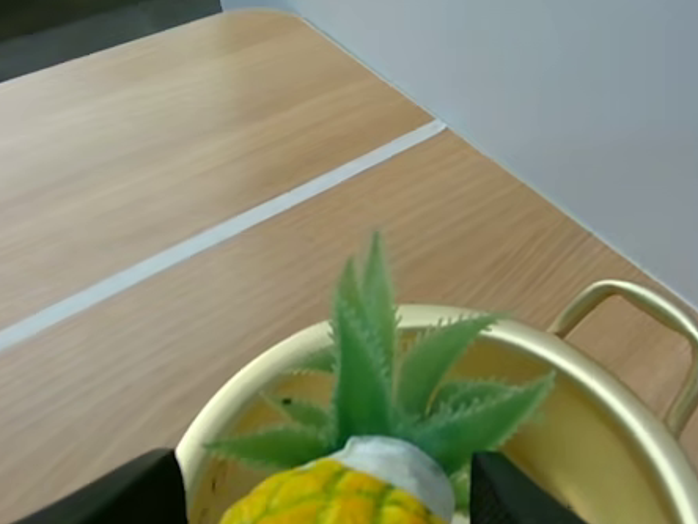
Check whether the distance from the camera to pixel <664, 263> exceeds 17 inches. nope
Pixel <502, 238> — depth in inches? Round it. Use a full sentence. The distance between the lens and pixel <502, 238> is 14 inches.
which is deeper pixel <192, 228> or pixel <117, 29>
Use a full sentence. Between pixel <192, 228> and pixel <117, 29>, the object deeper in the scene is pixel <117, 29>.
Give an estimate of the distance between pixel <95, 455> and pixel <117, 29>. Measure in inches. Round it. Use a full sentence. Measured point to point, pixel <95, 455> and pixel <117, 29> are 77 inches apart.
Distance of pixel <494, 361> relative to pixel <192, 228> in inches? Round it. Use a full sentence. The distance from pixel <192, 228> to pixel <494, 361> is 8 inches.
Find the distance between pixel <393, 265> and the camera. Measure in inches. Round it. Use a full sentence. In this image, the depth of pixel <393, 265> is roughly 13 inches.
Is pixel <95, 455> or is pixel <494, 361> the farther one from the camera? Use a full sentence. Measured from the camera, the farther of pixel <95, 455> and pixel <494, 361> is pixel <95, 455>.
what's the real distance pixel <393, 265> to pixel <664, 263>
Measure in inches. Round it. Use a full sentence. The distance of pixel <393, 265> from pixel <664, 263> is about 6 inches.
